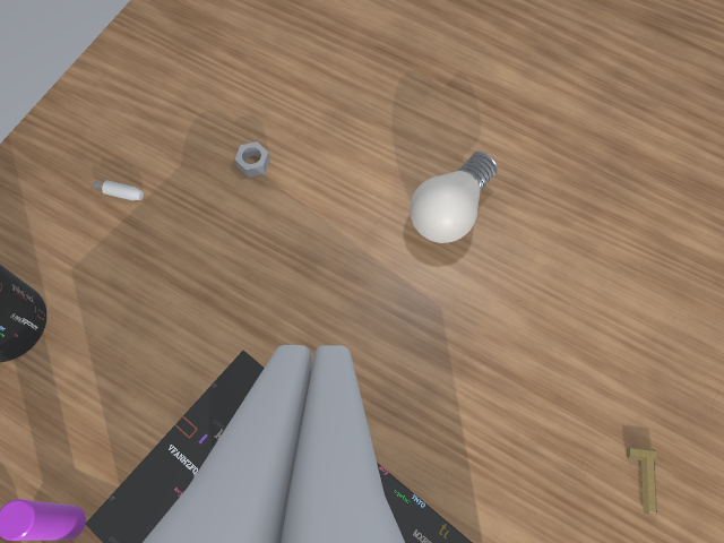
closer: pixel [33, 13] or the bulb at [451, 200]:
the bulb at [451, 200]
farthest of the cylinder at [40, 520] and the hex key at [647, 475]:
the hex key
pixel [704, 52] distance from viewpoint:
0.63 metres
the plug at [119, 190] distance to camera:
0.56 metres
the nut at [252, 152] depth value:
0.58 metres
